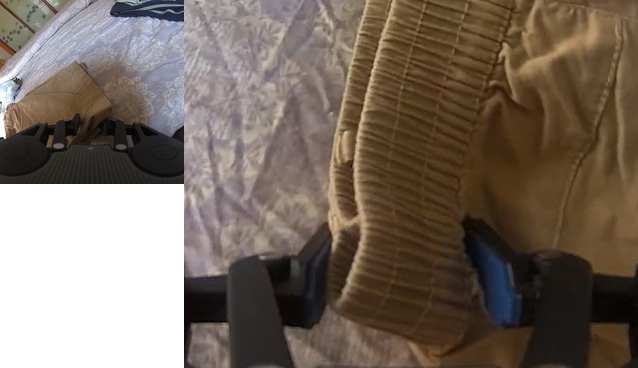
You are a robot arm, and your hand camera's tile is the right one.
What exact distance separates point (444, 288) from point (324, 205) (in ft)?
0.181

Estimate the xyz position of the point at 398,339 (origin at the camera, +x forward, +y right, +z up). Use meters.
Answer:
(0.155, -0.004, -0.052)

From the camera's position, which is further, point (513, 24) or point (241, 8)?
point (241, 8)

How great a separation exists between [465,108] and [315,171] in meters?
0.064

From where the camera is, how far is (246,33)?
0.186 metres

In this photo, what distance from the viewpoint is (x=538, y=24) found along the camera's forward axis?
13.9cm

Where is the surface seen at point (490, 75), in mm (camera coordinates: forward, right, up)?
(137, 23, 31)

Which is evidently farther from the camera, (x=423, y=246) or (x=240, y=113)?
(x=240, y=113)

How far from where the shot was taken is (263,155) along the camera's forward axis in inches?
6.70

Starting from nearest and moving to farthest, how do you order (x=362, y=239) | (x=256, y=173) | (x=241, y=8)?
(x=362, y=239) < (x=256, y=173) < (x=241, y=8)

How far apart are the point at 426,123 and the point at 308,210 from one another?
0.056 meters

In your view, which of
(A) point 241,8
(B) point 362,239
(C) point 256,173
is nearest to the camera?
(B) point 362,239

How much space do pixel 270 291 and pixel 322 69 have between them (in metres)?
0.121

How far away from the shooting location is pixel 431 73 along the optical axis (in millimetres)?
137

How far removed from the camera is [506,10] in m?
0.138

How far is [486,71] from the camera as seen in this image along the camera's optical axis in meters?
0.136

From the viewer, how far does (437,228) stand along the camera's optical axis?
13.9 cm

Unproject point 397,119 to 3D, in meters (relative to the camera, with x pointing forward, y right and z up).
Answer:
(0.138, -0.004, 0.018)

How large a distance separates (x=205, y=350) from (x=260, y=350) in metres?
0.083

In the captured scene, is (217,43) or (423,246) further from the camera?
(217,43)

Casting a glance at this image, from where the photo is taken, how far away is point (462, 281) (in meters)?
0.138

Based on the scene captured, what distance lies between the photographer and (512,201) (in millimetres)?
153

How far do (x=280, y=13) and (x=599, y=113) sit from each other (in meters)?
0.136
